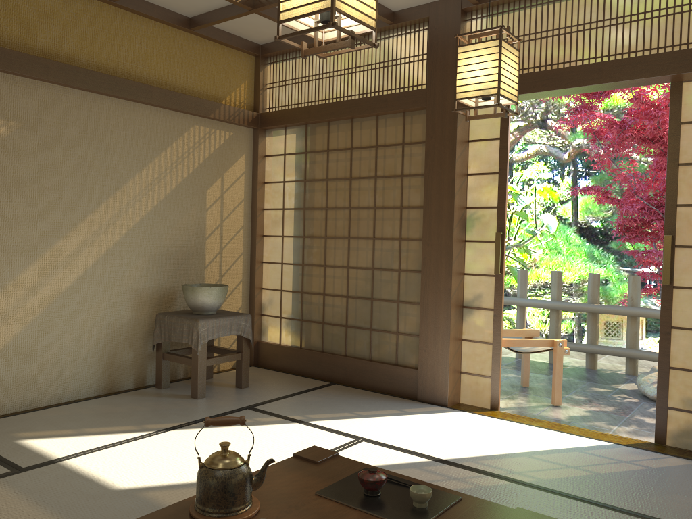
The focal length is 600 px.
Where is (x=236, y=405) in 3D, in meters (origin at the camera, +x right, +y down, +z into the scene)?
(-0.78, 1.04, 4.29)

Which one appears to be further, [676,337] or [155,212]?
[155,212]

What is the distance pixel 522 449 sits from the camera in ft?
11.6

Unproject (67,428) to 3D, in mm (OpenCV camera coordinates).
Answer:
(-1709, 1036, 3684)

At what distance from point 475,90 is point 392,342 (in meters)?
2.56

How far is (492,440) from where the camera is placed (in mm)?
3679

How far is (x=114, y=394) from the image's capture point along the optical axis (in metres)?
4.49

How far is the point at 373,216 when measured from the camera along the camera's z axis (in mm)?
4908

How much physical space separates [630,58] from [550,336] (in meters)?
3.78

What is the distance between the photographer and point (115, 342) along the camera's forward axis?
4.58 metres

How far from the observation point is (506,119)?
4.31m

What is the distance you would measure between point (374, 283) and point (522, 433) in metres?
1.67

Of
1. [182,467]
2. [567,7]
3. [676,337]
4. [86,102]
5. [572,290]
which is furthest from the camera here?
[572,290]

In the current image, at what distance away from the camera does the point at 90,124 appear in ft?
14.3

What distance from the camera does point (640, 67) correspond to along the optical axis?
3.60 m

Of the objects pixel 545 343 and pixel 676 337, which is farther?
pixel 545 343

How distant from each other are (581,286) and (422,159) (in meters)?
6.18

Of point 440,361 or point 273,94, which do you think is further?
point 273,94

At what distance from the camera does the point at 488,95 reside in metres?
2.65

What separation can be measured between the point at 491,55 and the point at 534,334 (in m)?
3.41

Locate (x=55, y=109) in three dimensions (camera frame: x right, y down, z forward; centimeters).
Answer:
(-201, -104, 414)

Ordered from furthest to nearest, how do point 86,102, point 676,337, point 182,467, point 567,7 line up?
point 86,102 > point 567,7 > point 676,337 > point 182,467

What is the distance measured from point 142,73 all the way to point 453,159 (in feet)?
8.18
